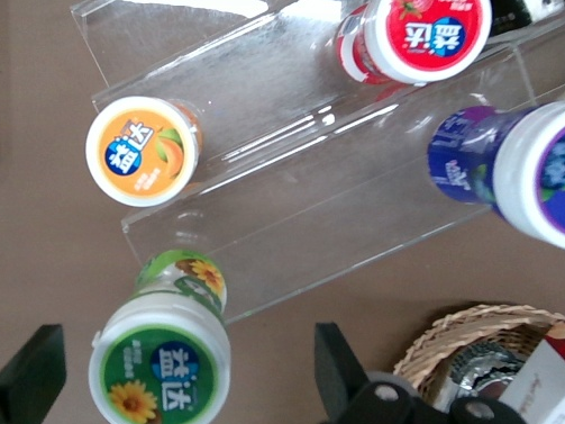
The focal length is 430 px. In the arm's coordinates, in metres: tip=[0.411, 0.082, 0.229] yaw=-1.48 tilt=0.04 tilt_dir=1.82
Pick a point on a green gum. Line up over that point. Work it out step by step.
Green gum: at (162, 372)
Spot straight below the gripper: (196, 315)
Error right in the picture ~ -0.013 m
Error up in the picture ~ -0.021 m
Picture right, in the arm's axes = (cos(yaw), sin(yaw)) = (cos(-1.48), sin(-1.48)) = (0.091, -0.996)
Picture up, in the arm's axes = (-sin(yaw), cos(yaw)) = (0.996, 0.091)
Move = error right * picture right + error up * picture up = -0.013 * (0.091, -0.996) + (-0.021) * (0.996, 0.091) = (-0.022, 0.011) m
New position = tip + move = (0.411, 0.082) + (-0.022, 0.011) = (0.389, 0.093) m
Distance to move = sqrt((-0.022)**2 + 0.011**2) = 0.025 m
Lined up before the move (within 0.02 m)? 0.025 >= 0.02, so no
